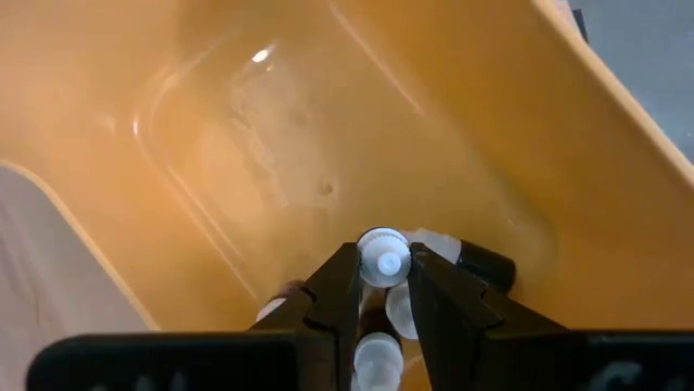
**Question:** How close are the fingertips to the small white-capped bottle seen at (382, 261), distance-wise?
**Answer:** 0.7 cm

